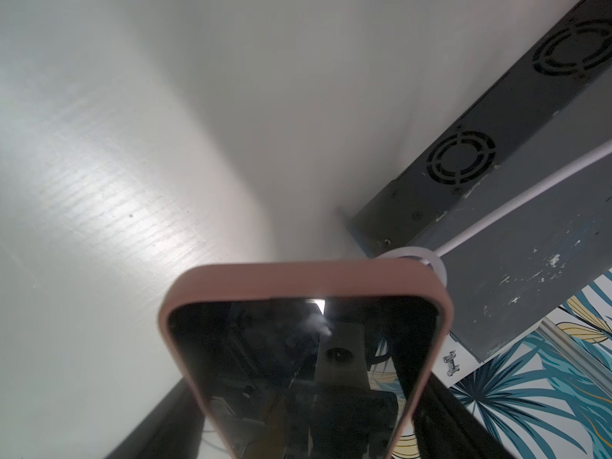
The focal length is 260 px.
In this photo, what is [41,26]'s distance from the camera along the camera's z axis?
8.3 centimetres

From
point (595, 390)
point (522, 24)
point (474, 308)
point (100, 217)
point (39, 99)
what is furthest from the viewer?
point (595, 390)

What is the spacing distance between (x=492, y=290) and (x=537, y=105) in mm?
177

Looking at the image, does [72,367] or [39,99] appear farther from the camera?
[72,367]

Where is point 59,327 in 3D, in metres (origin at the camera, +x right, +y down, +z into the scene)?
(-0.139, 0.052, 0.146)

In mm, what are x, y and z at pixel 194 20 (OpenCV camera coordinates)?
(-41, -73, 95)

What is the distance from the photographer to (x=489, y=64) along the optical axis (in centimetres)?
15.4

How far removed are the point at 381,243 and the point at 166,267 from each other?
0.427 ft

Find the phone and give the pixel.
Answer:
[298, 357]

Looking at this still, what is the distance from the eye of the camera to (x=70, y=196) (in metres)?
0.112

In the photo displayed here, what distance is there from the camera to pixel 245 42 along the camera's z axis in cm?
10.5

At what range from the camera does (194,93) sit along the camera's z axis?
108 millimetres

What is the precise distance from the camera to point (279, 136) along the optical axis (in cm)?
13.2

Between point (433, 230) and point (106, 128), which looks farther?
point (433, 230)

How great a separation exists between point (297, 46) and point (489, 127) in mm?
122

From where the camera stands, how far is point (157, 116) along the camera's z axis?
10.8 centimetres

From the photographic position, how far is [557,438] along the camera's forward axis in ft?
1.974

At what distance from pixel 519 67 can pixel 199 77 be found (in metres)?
0.186
